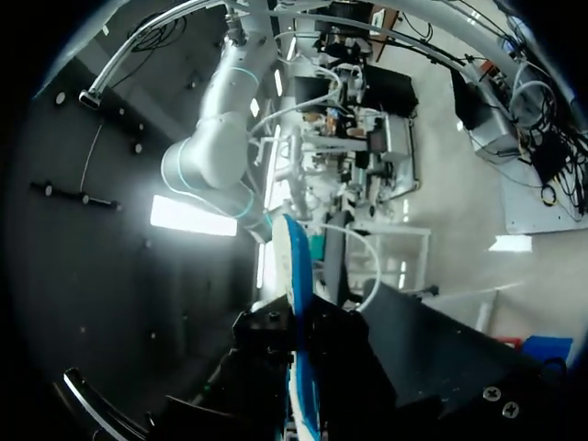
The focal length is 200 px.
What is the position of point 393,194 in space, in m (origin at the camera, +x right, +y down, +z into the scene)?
(1.003, -0.333, 1.881)

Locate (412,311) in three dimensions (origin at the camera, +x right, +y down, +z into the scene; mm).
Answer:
(236, 181, 329)

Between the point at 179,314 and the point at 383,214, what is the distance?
359.5 cm

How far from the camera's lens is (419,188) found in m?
1.459

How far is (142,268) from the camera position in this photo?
6.166ft

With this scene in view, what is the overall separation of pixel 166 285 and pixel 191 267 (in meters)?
0.670

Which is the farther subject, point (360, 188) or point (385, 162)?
point (360, 188)

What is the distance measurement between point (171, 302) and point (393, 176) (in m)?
3.587

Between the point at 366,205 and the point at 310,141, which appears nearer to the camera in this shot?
the point at 310,141

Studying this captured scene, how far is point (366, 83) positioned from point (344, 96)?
32.6cm

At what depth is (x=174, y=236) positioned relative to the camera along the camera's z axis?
251.8cm

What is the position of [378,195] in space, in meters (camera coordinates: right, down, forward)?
(1.055, -0.404, 2.411)

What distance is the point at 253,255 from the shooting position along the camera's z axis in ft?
17.510

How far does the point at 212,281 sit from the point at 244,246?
151.8cm

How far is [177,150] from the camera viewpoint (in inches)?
12.22

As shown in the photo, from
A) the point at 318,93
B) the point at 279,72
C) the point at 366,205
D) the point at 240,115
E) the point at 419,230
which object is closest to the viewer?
the point at 240,115

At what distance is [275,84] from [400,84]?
437.1cm

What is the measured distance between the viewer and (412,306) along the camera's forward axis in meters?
0.340

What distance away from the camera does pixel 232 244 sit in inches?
176.60

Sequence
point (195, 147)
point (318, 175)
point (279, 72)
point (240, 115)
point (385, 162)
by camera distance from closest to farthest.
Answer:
point (195, 147) < point (240, 115) < point (385, 162) < point (318, 175) < point (279, 72)

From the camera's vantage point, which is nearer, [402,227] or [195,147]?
[195,147]

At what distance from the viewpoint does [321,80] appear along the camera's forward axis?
1451mm

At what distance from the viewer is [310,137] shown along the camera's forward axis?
1858 mm
